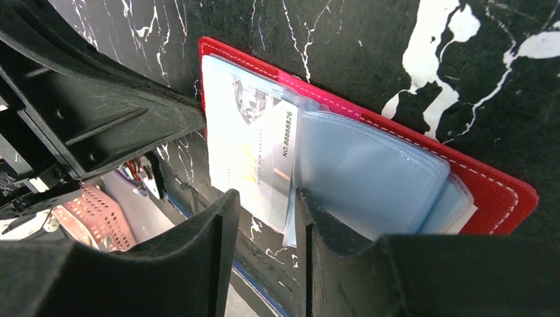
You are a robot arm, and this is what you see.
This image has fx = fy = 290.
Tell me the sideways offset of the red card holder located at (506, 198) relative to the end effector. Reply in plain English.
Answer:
Relative to the jaws, the side-to-side position of the red card holder located at (506, 198) is 7.6 cm right.
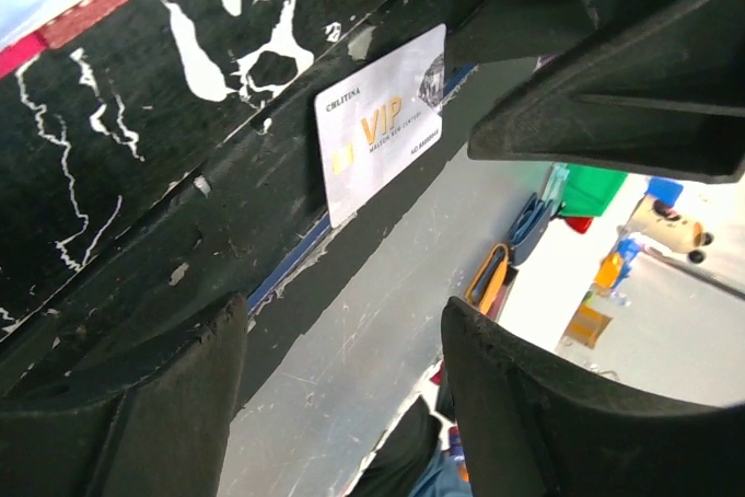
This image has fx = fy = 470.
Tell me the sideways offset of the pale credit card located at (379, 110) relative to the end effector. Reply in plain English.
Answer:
Relative to the jaws, the side-to-side position of the pale credit card located at (379, 110) is 1.4 cm right.
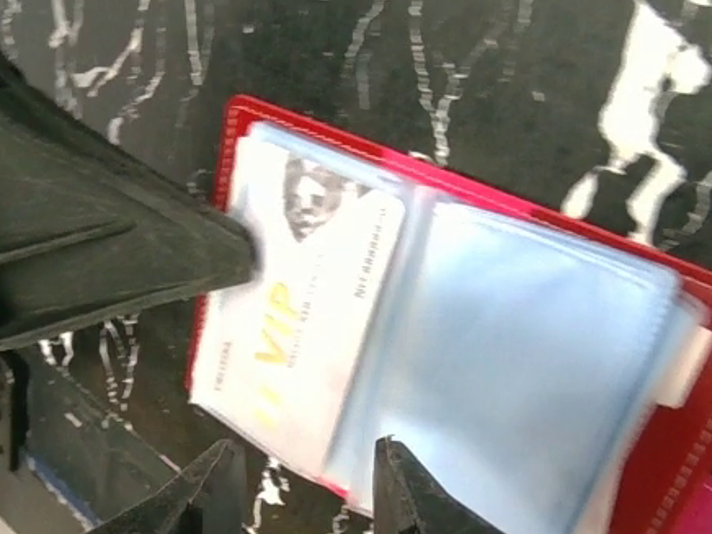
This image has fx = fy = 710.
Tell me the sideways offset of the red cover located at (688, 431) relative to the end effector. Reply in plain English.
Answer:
Relative to the jaws, the side-to-side position of the red cover located at (688, 431) is 8.4 cm right.
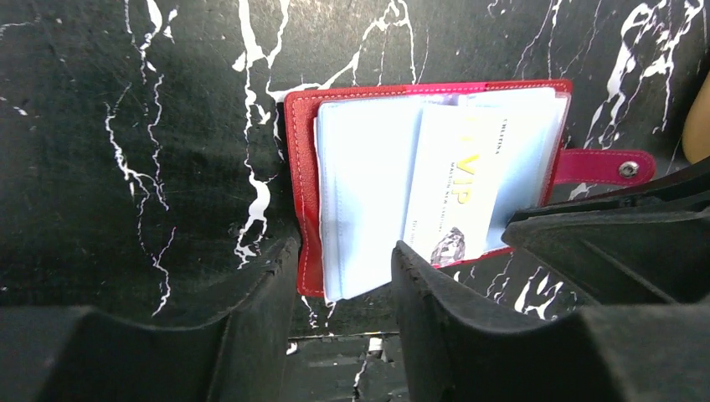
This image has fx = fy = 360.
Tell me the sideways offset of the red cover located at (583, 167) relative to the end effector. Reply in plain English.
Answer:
Relative to the jaws, the side-to-side position of the red cover located at (583, 167) is 13.9 cm right.
